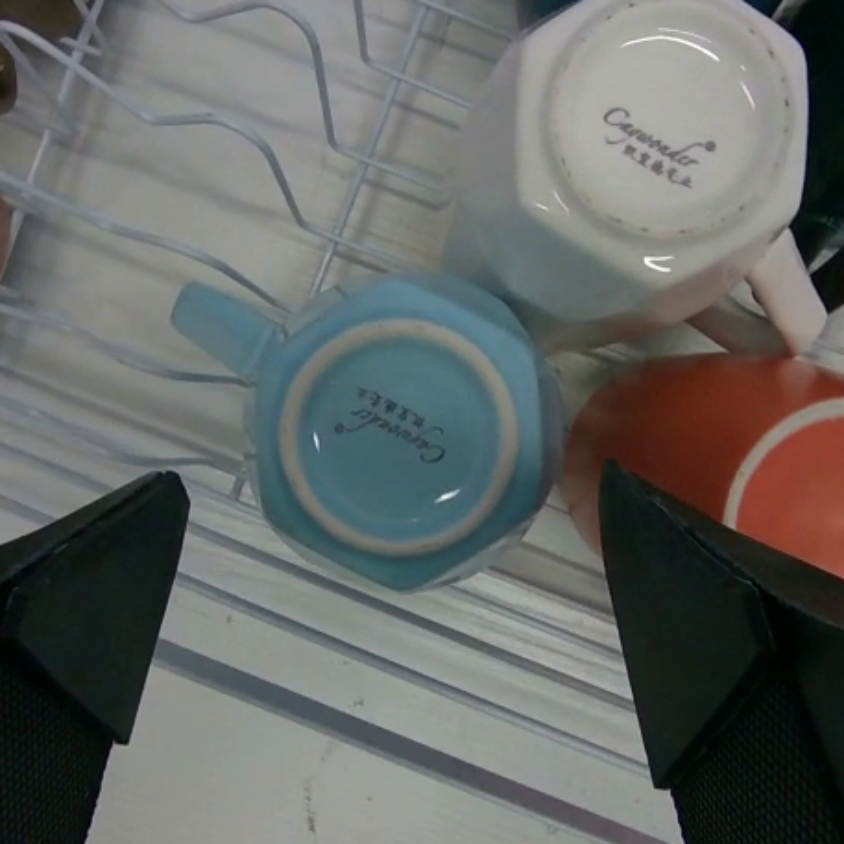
Suppose the orange mug at <811, 462> is to be moved into the white mug at <630, 161>'s column of the photo. Is the needed shift toward the right?
1: yes 2: no
Answer: 2
If the orange mug at <811, 462> were knocked directly away from the white mug at <630, 161>, would it slide toward the left or right edge of the picture?
1: left 2: right
Answer: 2
